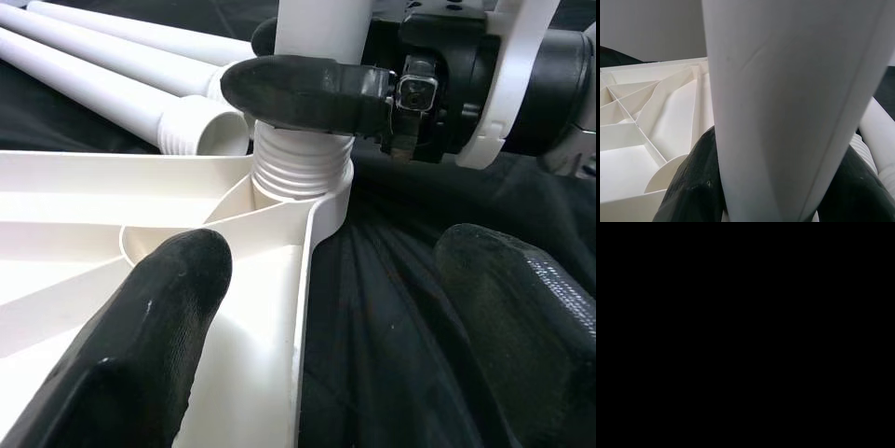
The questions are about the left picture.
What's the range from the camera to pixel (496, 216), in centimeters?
Approximately 20 centimeters.
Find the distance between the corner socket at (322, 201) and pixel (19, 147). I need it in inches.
Approximately 8 inches.
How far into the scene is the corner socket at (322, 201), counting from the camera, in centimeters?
Approximately 18 centimeters.
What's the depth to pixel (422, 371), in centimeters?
Approximately 14 centimeters.
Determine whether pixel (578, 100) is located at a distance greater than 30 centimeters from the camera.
No.
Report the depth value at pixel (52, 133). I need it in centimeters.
Approximately 25 centimeters.
